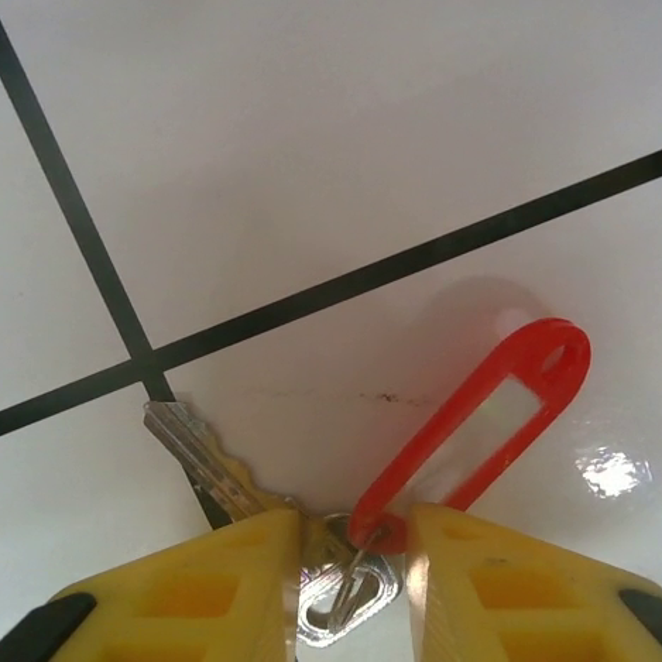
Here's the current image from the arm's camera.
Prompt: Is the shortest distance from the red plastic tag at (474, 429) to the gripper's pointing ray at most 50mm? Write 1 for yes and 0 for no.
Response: 1

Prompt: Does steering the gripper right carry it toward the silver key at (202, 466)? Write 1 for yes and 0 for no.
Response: 0

